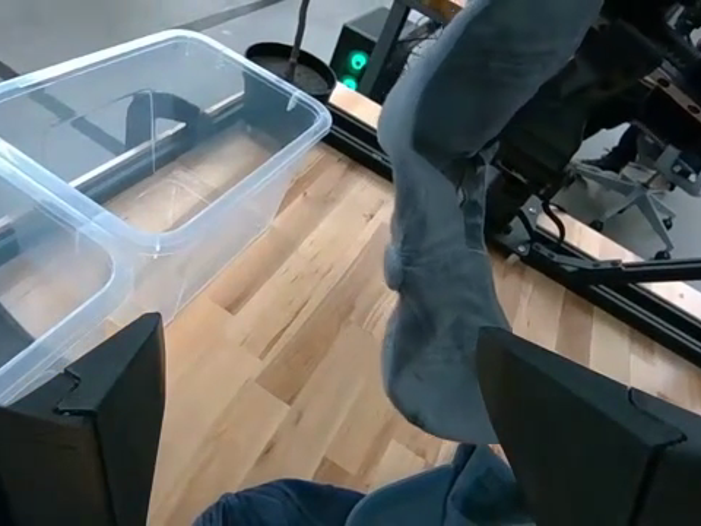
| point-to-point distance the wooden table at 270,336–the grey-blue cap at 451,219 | 0.290 metres |
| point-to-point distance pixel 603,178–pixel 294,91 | 2.602 metres |
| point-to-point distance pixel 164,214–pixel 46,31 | 2.215 metres |
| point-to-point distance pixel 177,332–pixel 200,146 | 0.260 metres |
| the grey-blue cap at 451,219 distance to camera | 0.204 metres |
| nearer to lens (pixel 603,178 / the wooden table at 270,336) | the wooden table at 270,336 |
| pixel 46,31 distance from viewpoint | 2.068 metres |
